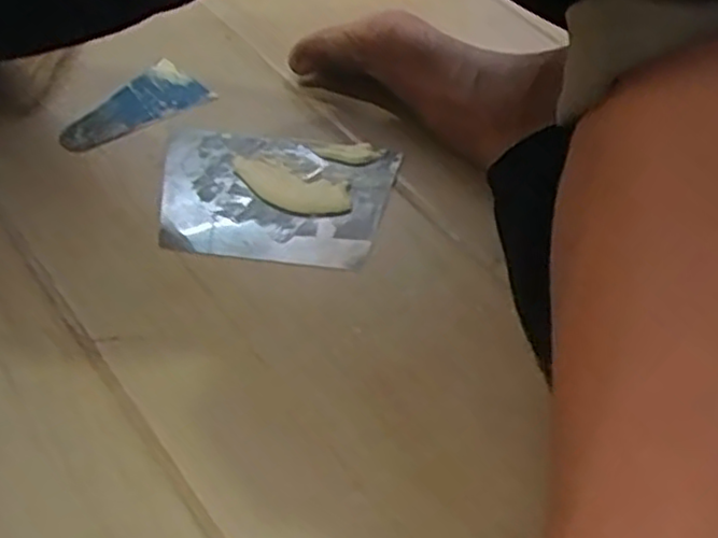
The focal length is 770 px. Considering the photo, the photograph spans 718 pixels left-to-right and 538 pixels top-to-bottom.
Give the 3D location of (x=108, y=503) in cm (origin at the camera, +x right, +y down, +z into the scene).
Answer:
(-10.9, 10.1, 33.5)

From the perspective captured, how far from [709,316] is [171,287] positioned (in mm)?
273

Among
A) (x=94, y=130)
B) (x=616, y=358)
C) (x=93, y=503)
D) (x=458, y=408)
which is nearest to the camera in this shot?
(x=616, y=358)

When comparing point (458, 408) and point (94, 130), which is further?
point (94, 130)

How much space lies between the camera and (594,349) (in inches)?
8.88

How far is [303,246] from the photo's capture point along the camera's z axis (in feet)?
1.410

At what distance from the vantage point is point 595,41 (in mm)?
246

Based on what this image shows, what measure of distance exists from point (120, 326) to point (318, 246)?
0.114 metres

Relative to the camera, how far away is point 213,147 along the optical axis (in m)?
0.470

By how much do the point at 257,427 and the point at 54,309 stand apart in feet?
0.400

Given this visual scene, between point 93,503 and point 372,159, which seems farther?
point 372,159

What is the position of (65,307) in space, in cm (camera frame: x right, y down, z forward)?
(-14.8, 1.9, 39.0)

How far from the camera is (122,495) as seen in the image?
13.27 inches

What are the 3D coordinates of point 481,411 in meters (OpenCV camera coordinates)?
(0.059, 0.069, 0.374)

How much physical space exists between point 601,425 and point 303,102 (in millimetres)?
342

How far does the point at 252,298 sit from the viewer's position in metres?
0.406

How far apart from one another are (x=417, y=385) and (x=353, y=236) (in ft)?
0.332

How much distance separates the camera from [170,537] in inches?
12.82

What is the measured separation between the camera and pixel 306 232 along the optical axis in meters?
0.435

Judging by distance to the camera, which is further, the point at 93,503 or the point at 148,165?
the point at 148,165

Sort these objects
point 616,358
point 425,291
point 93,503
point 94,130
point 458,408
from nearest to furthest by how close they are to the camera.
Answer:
1. point 616,358
2. point 93,503
3. point 458,408
4. point 425,291
5. point 94,130

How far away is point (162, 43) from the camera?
0.481m

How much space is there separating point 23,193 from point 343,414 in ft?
0.715
